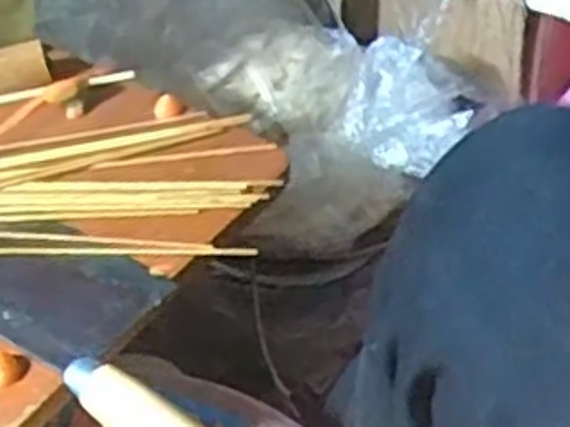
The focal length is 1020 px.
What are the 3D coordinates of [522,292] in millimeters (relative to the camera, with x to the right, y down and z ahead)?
(82, 27, 360)

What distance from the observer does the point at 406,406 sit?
0.432m

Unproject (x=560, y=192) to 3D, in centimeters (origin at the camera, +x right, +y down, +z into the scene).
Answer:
(9.7, -0.8, 37.2)

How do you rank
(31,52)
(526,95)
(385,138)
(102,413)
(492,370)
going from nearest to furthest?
(492,370) → (102,413) → (31,52) → (385,138) → (526,95)

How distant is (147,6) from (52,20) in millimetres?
126

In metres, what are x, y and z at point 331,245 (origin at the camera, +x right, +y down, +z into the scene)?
(0.038, 0.026, 0.843)

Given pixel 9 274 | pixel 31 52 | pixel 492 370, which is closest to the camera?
pixel 492 370

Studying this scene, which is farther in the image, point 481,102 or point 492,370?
point 481,102

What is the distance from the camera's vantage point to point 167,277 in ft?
1.946

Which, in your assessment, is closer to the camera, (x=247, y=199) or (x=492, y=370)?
(x=492, y=370)

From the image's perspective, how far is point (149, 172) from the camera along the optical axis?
65.9 centimetres

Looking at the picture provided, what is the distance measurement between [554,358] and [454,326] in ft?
0.142

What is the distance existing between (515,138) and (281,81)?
20.37 inches

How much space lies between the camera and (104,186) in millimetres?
649

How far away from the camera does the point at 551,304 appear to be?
35.4cm

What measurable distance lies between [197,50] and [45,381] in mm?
444

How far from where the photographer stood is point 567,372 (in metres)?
0.350

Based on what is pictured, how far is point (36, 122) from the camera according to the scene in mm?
691

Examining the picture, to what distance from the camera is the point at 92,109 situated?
703mm

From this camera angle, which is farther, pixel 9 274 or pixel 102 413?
pixel 9 274

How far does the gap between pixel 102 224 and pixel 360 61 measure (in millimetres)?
373

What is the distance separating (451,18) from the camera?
0.967 metres

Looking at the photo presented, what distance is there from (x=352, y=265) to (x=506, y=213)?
489 millimetres
